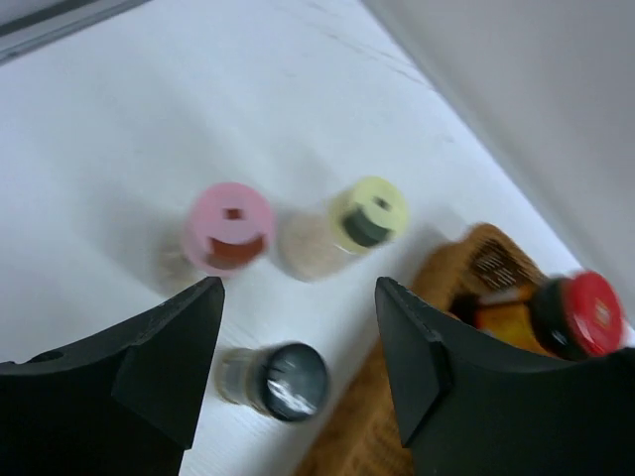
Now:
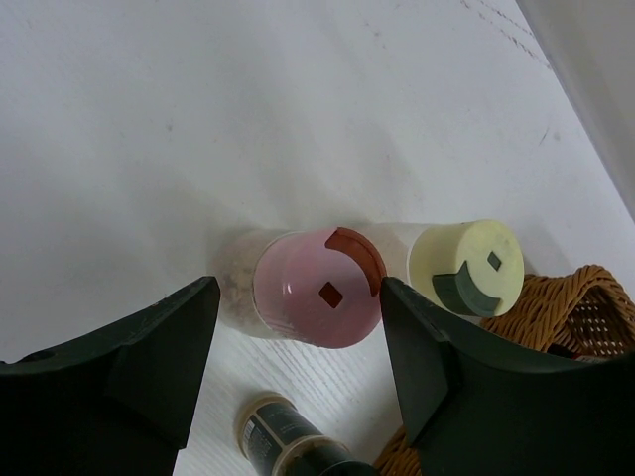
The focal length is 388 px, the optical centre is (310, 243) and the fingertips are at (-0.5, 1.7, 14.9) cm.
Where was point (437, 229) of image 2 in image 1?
[341, 192]
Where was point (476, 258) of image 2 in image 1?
[366, 201]
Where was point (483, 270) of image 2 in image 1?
[374, 209]
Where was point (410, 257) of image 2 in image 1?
[328, 216]
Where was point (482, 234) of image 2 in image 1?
[369, 186]
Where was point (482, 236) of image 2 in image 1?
[369, 187]
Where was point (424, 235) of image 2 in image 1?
[334, 198]
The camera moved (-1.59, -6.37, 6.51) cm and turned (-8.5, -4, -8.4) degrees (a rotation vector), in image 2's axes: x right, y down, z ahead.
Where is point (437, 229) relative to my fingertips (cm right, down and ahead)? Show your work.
Match in image 1: (341, 192)
Lens distortion: small
Corrected for the turn = (341, 192) rotated by (8.5, 4, 8.4) degrees = (382, 139)
Disparity in y = 139 - 229 = -90 px
Pixels from centre = 139 - 243 = -104 px
Depth = (focal length × move down - pixels from centre × move ahead) / disparity = (388 × (-6.37) - (-104) × 6.51) / (-90) = (-2471.56 - (-677.04)) / (-90) = -1794.52 / (-90) = 19.9 cm
Right of the camera = (x - centre x) × depth / focal length = (437 - 310) × 19.9 / 388 = 6.5 cm
Down from the camera = (y - centre y) × depth / focal length = (229 - 243) × 19.9 / 388 = -0.7 cm
From the fingertips = (right, down, depth) - fingertips = (6.5, -0.7, 19.9) - (-0.5, 1.7, 14.9) = (7.0, -2.4, 5.0) cm
Between the fingers? no
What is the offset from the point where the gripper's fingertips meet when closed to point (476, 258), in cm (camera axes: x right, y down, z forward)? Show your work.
Match in image 1: (366, 201)
Lens distortion: small
Corrected for the turn = (366, 201) rotated by (8.5, 4, 8.4) degrees = (406, 152)
Disparity in y = 152 - 258 = -106 px
Pixels from centre = 152 - 243 = -91 px
Depth = (focal length × move down - pixels from centre × move ahead) / disparity = (388 × (-6.37) - (-91) × 6.51) / (-106) = (-2471.56 - (-592.41)) / (-106) = -1879.15 / (-106) = 17.7 cm
Right of the camera = (x - centre x) × depth / focal length = (476 - 310) × 17.7 / 388 = 7.6 cm
Down from the camera = (y - centre y) × depth / focal length = (258 - 243) × 17.7 / 388 = 0.7 cm
From the fingertips = (right, down, depth) - fingertips = (7.6, 0.7, 17.7) - (-0.5, 1.7, 14.9) = (8.1, -1.0, 2.8) cm
Between the fingers? no
